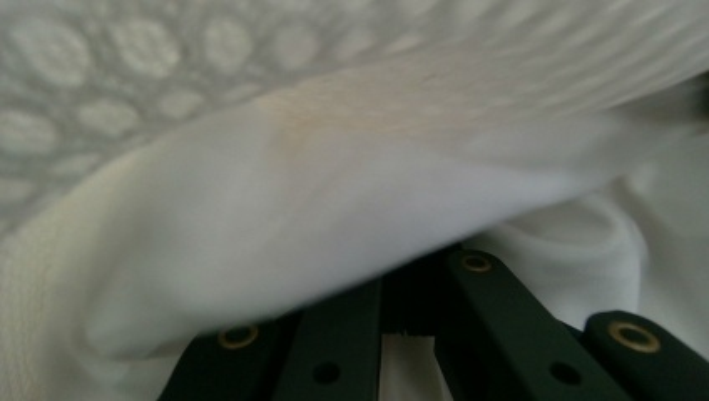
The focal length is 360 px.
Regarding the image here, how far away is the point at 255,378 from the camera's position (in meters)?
0.052

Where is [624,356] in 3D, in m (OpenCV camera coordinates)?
(0.041, 0.023, 0.054)

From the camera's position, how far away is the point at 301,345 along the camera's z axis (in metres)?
0.057

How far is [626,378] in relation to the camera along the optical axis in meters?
0.053

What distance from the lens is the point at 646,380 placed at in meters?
0.052

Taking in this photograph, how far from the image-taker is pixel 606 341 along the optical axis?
55mm

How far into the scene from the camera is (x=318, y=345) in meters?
0.057

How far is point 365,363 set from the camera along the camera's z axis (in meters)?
0.054

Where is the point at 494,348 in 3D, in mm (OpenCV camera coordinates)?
(22, 23, 57)

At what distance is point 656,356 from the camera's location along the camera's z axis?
0.054 metres

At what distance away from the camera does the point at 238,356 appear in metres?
0.056
